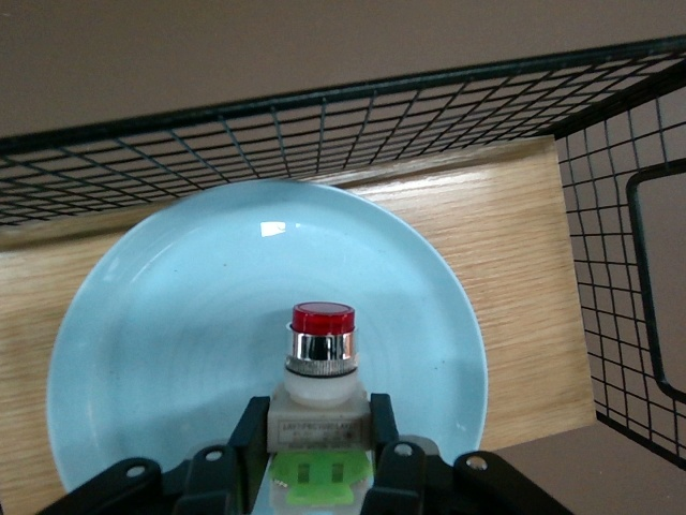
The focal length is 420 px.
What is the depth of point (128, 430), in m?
0.184
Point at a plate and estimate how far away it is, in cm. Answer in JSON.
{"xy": [173, 333], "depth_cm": 18.6}
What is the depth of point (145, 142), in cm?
10.8
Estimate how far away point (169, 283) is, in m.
0.183
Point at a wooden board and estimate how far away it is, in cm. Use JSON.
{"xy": [487, 206], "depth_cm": 20.3}
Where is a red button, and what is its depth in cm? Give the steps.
Pixel: (319, 319)
Opposite edges: (293, 318), (354, 318)
Size in the image = 354 − 293 = 61 px
True size ≈ 2.2 cm
Depth = focal length × true size / size in the image = 420 × 2.2 / 61 = 15.1 cm
